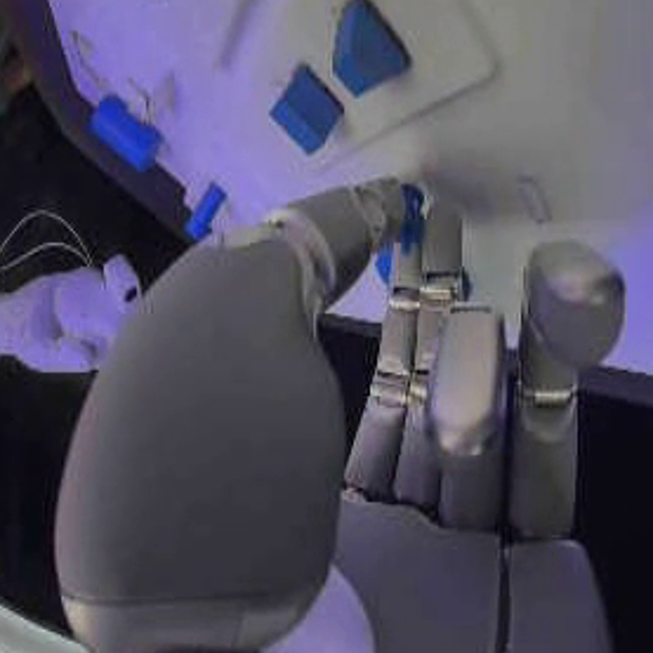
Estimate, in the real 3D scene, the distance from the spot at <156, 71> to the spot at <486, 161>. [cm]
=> 18.4
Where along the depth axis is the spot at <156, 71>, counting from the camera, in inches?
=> 6.0
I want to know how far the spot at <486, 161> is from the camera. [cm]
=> 10.3
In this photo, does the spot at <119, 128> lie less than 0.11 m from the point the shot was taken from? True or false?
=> false
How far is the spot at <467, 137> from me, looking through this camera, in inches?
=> 3.9
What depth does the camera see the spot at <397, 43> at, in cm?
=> 7.8
